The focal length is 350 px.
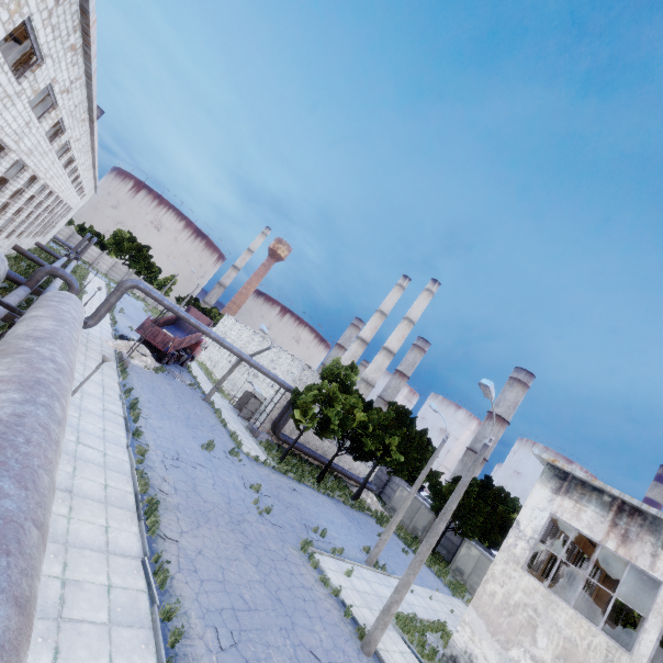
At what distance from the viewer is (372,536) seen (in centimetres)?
2708

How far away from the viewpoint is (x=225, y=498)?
53.4 feet

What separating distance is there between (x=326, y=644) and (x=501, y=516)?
31270mm

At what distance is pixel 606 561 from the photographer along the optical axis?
24.0m

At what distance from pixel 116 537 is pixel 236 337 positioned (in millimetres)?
39539

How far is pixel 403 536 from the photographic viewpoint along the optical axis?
109ft

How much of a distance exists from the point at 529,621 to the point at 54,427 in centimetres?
1818

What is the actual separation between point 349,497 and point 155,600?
28034mm

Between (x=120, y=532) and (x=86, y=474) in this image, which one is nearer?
(x=120, y=532)

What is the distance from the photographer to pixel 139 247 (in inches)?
2958

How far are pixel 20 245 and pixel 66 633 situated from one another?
131 feet

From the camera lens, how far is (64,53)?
1116 centimetres

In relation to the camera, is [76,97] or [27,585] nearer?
[27,585]

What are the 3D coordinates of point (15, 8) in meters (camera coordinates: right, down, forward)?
(-6.91, -7.09, 7.72)

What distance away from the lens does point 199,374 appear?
4101 centimetres

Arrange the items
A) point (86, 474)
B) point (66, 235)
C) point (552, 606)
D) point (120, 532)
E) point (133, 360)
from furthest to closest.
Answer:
1. point (66, 235)
2. point (133, 360)
3. point (552, 606)
4. point (86, 474)
5. point (120, 532)

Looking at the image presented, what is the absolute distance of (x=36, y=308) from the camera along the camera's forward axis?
3903 millimetres

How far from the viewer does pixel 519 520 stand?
611 inches

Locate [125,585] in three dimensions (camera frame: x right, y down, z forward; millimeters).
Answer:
(-4912, 6065, 8549)

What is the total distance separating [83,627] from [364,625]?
33.8ft

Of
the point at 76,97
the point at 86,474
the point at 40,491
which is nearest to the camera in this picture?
the point at 40,491

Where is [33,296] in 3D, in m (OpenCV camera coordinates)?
(-21.28, -2.48, 25.41)

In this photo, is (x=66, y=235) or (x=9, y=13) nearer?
(x=9, y=13)
